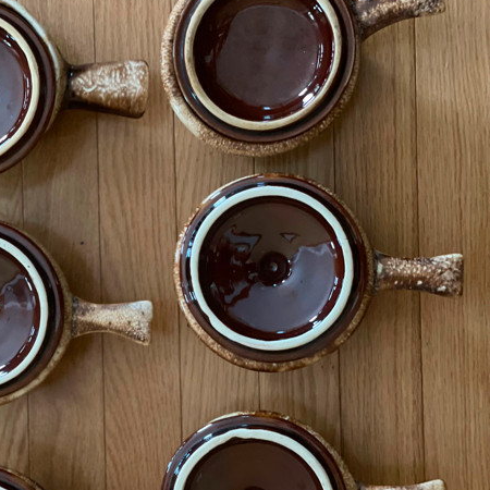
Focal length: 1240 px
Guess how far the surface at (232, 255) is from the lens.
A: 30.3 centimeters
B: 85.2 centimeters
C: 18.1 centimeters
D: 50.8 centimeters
B
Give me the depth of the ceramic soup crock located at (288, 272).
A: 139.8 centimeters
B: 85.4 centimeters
B
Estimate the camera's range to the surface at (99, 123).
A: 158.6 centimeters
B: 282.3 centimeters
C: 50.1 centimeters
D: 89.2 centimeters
D
